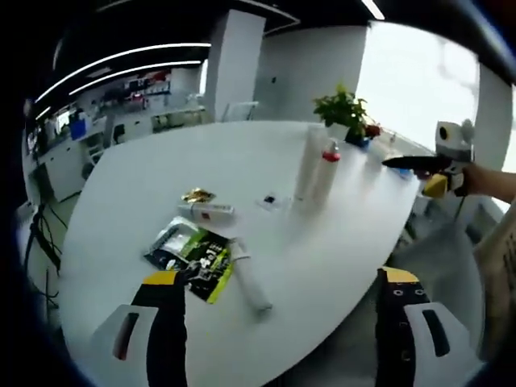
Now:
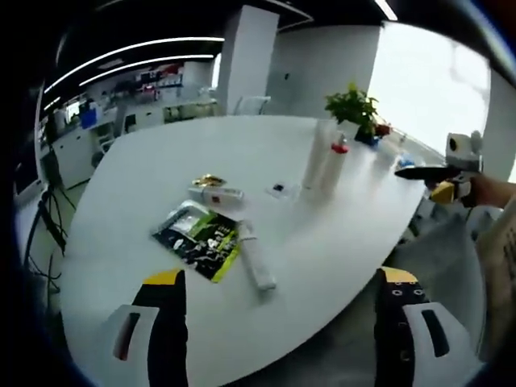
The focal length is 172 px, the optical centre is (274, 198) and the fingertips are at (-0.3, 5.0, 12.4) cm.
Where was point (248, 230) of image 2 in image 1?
[241, 248]
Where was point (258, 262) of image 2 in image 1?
[252, 282]
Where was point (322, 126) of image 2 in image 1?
[313, 133]
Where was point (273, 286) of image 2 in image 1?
[270, 306]
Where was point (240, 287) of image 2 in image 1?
[236, 307]
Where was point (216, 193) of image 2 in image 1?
[205, 210]
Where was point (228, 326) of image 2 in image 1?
[227, 346]
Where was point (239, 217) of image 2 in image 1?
[231, 234]
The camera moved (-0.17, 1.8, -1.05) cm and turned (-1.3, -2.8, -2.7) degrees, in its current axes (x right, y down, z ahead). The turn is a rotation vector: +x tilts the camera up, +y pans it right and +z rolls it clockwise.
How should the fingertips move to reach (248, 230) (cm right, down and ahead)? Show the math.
Match in image 1: (241, 248)
Lens distortion: too large to triangulate
Estimated depth ~ 27.0 cm
Right of the camera = (x - centre x) * depth / focal length = (248 - 274) * 27.0 / 172 = -4.1 cm
Down from the camera = (y - centre y) * depth / focal length = (230 - 198) * 27.0 / 172 = 5.0 cm
Offset = (right, down, depth) - fingertips = (-4.1, 5.0, 27.0) - (-0.3, 5.0, 12.4) = (-3.8, 0.0, 14.6) cm
Would closing now pinch that exact spot? no
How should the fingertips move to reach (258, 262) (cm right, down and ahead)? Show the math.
Match in image 1: (252, 282)
Lens distortion: too large to triangulate
Estimated depth ~ 22.4 cm
Right of the camera ~ -2.3 cm
Down from the camera ~ 8.8 cm
Offset = (right, down, depth) - fingertips = (-2.3, 8.8, 22.4) - (-0.3, 5.0, 12.4) = (-2.0, 3.8, 10.0) cm
Would closing now pinch that exact spot? no
